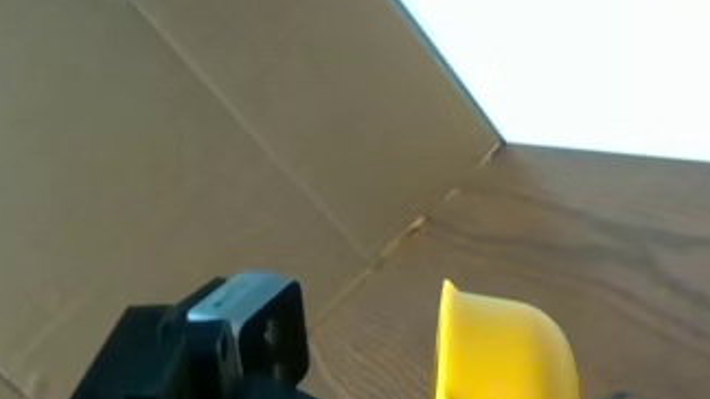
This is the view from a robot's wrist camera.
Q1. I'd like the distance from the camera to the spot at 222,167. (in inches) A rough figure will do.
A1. Looks like 31 in.

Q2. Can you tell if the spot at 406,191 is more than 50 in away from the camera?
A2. Nope

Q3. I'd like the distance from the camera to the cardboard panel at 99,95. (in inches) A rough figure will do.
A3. 29 in, roughly.

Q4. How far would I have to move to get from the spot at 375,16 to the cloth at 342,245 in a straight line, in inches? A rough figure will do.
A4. I can't find the cloth in this picture.

